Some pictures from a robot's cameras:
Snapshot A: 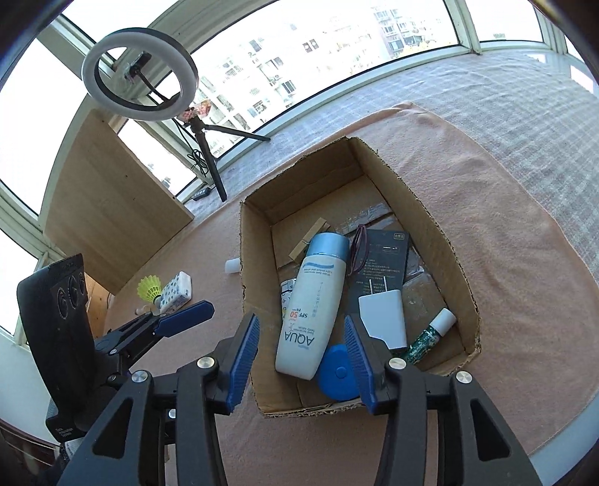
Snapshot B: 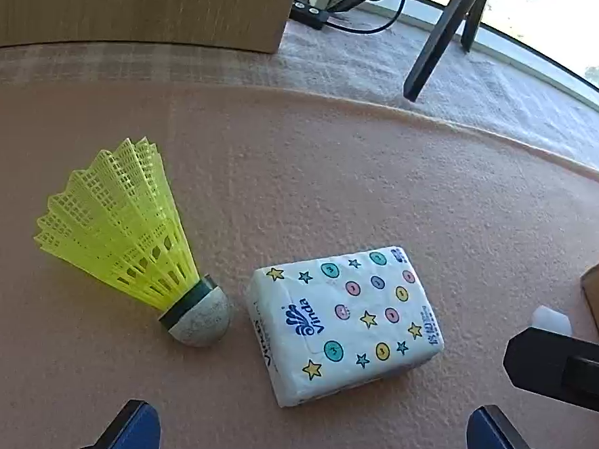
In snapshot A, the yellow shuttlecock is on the left.
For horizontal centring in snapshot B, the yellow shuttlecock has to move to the right.
